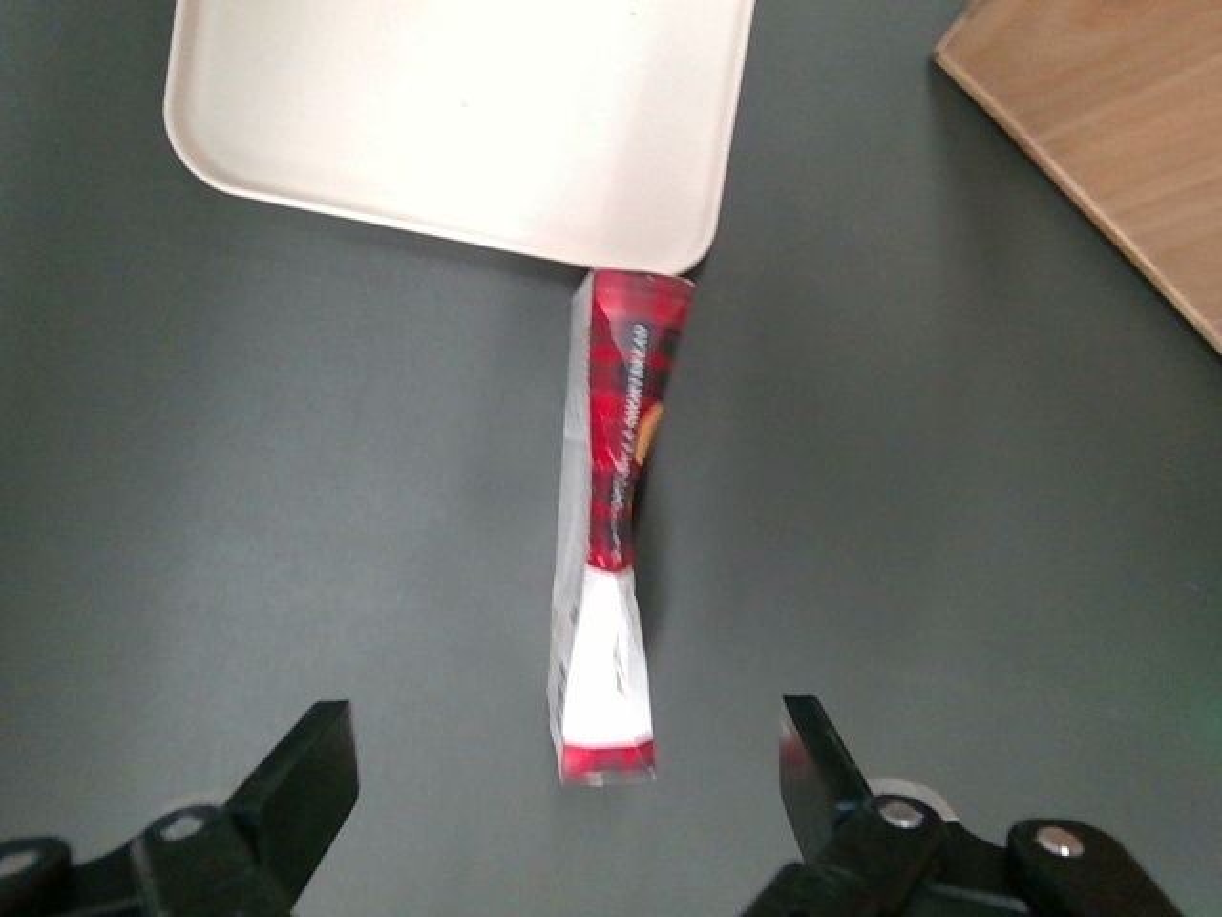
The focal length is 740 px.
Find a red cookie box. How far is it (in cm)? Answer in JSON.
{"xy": [608, 537], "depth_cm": 28.9}
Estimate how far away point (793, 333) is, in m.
0.411
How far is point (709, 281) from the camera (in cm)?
40.0
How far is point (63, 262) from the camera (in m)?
0.342
